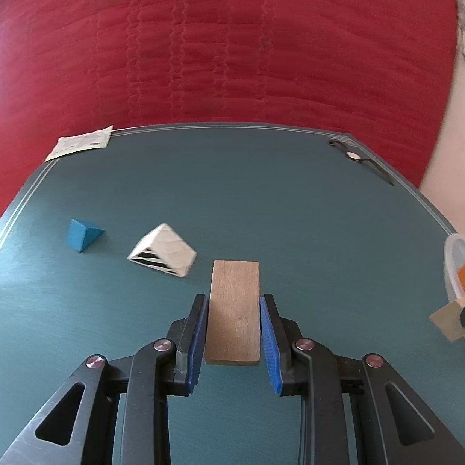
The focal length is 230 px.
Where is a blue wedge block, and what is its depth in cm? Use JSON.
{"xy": [82, 235], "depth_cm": 19.5}
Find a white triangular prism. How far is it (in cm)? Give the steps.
Position in the image: (163, 250)
Edges: (155, 269), (174, 231)
Size in the image = √((174 - 155)² + (269 - 231)²) = 42 px
Actual size ≈ 3.7 cm
Distance from the camera = focal length × actual size / size in the image = 230 × 3.7 / 42 = 20.3 cm
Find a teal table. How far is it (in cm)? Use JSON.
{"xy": [272, 201], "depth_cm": 28.2}
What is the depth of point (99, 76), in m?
0.36
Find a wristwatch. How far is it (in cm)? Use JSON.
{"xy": [357, 156], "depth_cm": 42.8}
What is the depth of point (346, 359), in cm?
7.3
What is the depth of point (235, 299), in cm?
12.0
